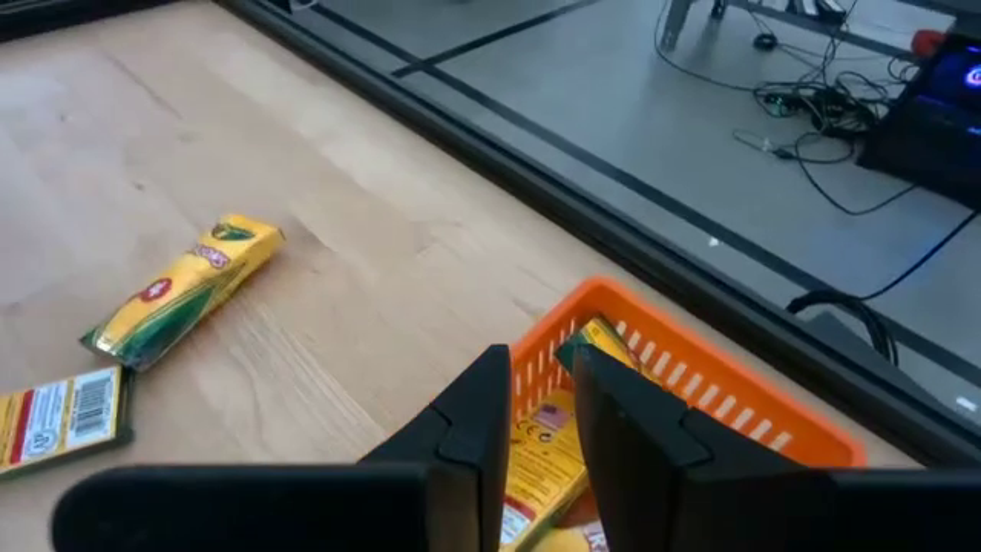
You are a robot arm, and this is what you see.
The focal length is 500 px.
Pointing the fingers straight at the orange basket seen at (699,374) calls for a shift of seven centimetres to the right and five centimetres down.
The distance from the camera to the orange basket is nineteen centimetres.
